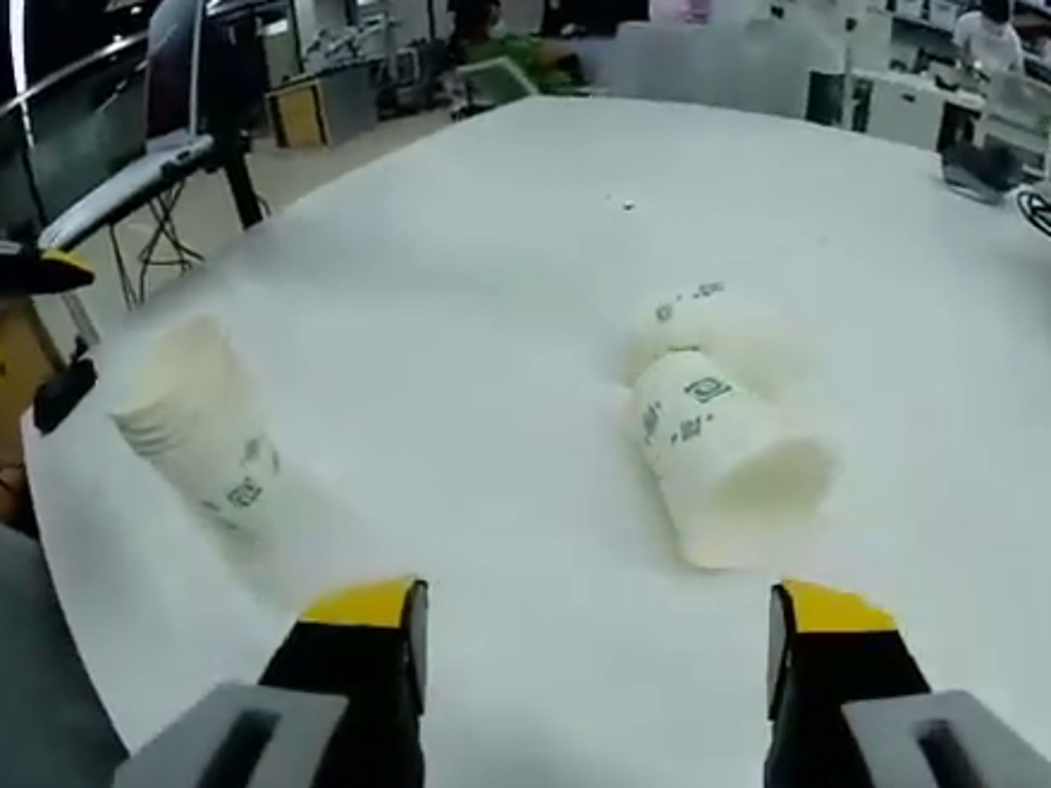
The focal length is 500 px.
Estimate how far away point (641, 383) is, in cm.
23.8
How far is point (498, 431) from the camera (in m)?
0.278
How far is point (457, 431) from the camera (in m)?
0.278
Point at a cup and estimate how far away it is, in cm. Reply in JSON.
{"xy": [744, 476], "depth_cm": 17.7}
